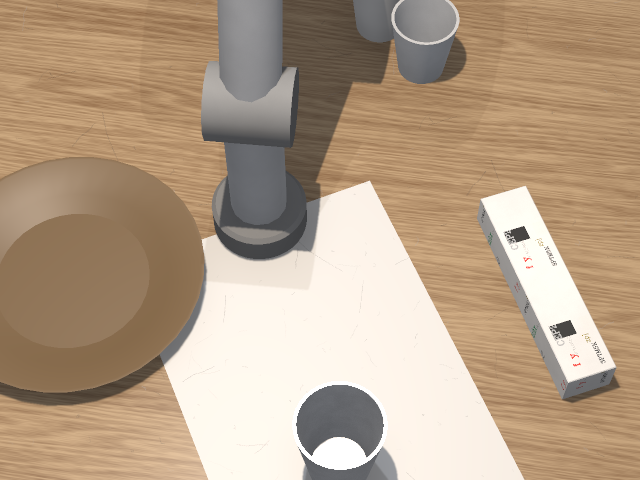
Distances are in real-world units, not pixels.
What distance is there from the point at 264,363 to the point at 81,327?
0.561 ft

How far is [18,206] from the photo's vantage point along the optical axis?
1.270 metres

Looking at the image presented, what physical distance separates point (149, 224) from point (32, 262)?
0.376 ft

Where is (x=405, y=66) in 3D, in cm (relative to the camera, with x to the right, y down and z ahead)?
(8.6, -17.5, 133.9)

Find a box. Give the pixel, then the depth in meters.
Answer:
(545, 293), 1.192 meters

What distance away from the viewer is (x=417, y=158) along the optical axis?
1.311 meters

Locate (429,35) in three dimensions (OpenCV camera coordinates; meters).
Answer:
(0.112, -0.209, 1.361)

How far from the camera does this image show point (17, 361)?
46.64 inches

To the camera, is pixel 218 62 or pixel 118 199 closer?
pixel 218 62

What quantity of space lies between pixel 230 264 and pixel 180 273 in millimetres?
50

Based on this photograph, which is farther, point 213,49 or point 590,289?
point 213,49

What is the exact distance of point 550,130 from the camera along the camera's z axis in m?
1.328

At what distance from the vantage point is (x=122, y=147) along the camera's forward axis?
131.9 centimetres

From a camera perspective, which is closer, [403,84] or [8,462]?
[8,462]

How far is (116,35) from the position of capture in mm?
1392

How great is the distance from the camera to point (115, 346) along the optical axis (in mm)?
1197

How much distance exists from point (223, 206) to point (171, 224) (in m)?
0.054

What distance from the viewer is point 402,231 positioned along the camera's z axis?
1268 mm
